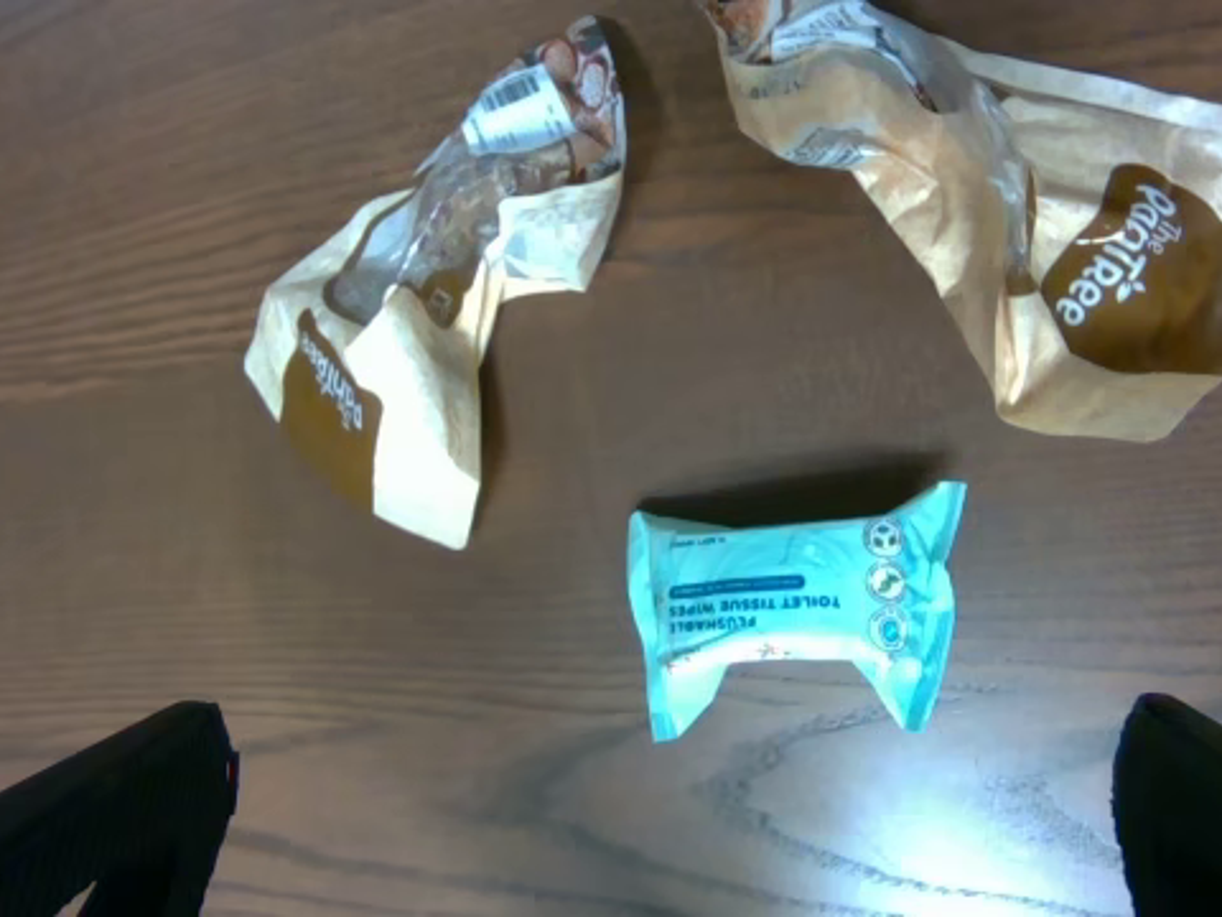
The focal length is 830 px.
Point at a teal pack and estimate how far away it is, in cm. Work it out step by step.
Pixel: (795, 612)
Edge pixels: (633, 617), (956, 603)
Apparent span = √((956 - 633)² + (617 - 603)²) = 323 px
True span ≈ 11.4 cm
Distance from the camera = focal length · true span / apparent span = 830 · 11.4 / 323 = 29.3 cm
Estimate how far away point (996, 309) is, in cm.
25.1
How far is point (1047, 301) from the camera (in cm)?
26.3
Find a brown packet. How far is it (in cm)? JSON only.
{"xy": [403, 357], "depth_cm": 31.0}
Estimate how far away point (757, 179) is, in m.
0.33
